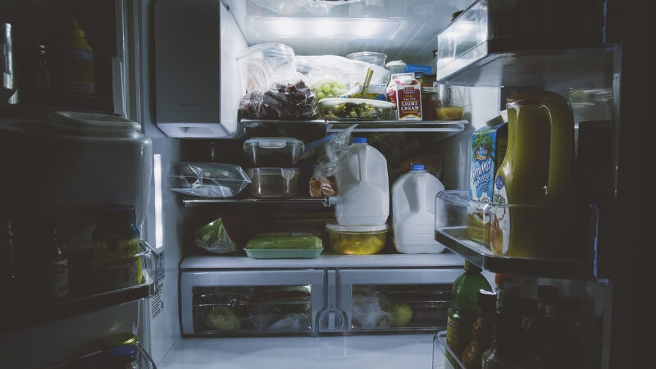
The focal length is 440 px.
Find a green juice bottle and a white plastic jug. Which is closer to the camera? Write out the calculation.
Green juice bottle: pixel (464, 307), depth: about 85.6 cm
White plastic jug: pixel (416, 211), depth: about 130.2 cm
Depths: 85.6 < 130.2
Answer: green juice bottle
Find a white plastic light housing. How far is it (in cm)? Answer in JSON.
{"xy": [325, 28], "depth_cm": 125.5}
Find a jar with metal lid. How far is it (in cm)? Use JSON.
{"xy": [116, 248], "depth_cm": 65.2}
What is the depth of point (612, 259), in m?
0.601
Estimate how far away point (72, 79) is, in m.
0.741
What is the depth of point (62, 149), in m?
0.677
